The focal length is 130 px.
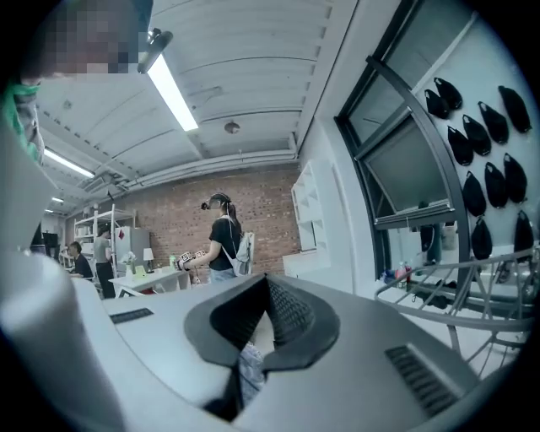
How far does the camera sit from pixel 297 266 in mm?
1411

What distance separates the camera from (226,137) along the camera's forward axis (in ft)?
6.939

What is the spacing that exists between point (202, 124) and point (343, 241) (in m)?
2.545

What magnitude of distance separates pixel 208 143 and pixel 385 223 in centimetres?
294.9

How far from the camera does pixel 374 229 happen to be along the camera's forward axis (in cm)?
118.1

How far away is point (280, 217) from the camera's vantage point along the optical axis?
241.0 cm

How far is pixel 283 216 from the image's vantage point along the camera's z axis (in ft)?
7.915

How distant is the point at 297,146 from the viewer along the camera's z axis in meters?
2.300

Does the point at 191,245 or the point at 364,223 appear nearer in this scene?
the point at 364,223

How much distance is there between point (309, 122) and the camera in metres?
1.716

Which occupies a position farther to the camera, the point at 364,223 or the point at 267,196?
the point at 267,196

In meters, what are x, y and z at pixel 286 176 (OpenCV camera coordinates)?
(0.417, -0.698, 2.564)

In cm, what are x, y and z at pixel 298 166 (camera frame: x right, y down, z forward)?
(68.9, -94.5, 261.7)

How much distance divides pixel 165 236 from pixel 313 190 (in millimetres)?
2958

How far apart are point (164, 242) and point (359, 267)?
3.402m

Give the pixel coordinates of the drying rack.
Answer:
[456,294]

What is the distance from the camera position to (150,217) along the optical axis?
2.367m

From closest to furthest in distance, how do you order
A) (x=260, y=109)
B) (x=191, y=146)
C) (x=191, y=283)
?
(x=260, y=109) → (x=191, y=146) → (x=191, y=283)
